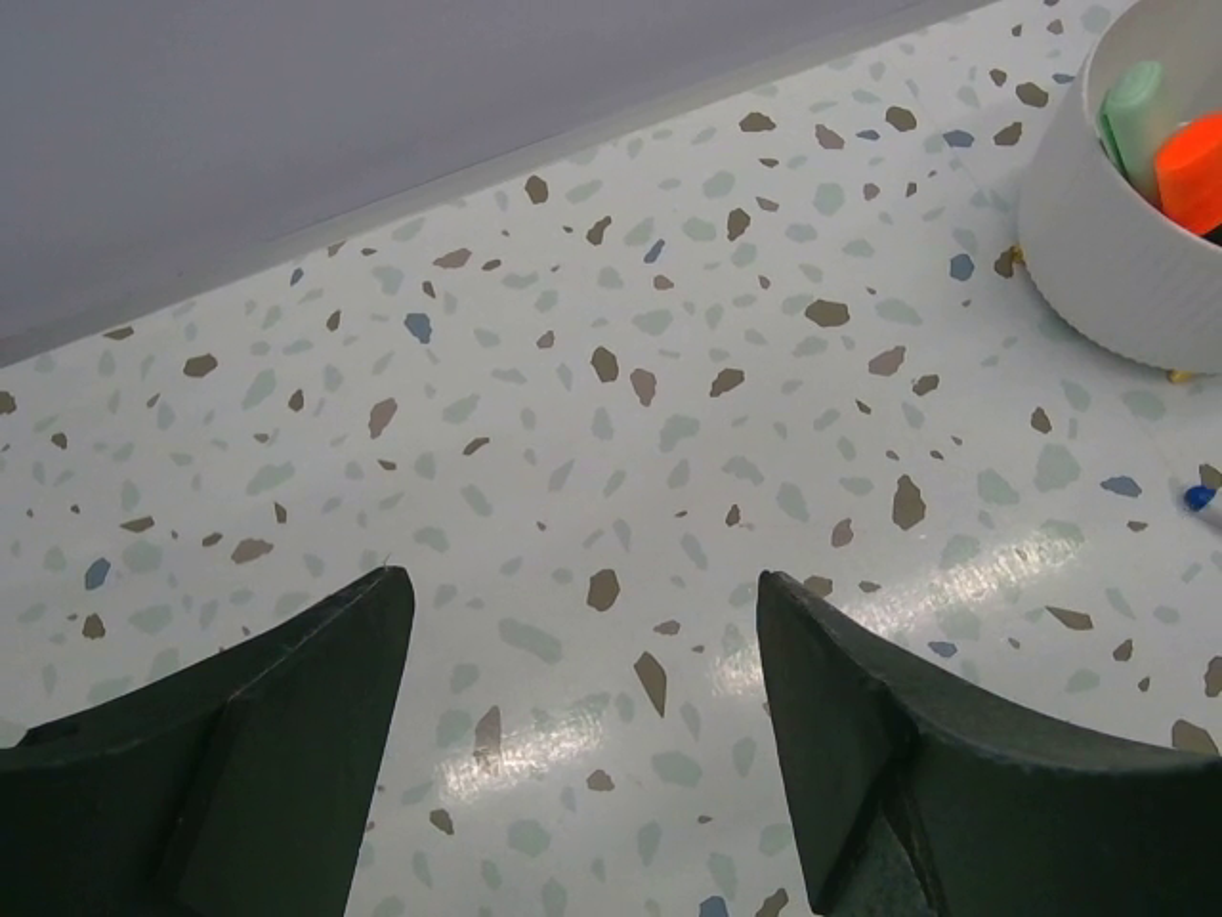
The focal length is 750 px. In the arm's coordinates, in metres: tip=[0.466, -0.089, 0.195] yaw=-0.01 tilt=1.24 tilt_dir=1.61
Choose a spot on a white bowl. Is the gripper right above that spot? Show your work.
White bowl: at (1135, 281)
Where the gripper would land: (662, 684)
Error right in the image ~ 0.194 m
Error up in the image ~ 0.140 m
Image right, in the arm's axes = (cos(yaw), sin(yaw)) = (cos(-0.01), sin(-0.01)) = (1.000, -0.010)
Image up, in the arm's axes = (-sin(yaw), cos(yaw)) = (0.010, 1.000)
Move = error right * image right + error up * image up = 0.194 * (1.000, -0.010) + 0.140 * (0.010, 1.000) = (0.195, 0.138) m
Target = tip + move = (0.466, -0.089) + (0.195, 0.138) = (0.661, 0.049) m
Distance to move = sqrt(0.195**2 + 0.138**2) = 0.239 m
Lined up (within 0.02 m)? 0.239 >= 0.02, so no
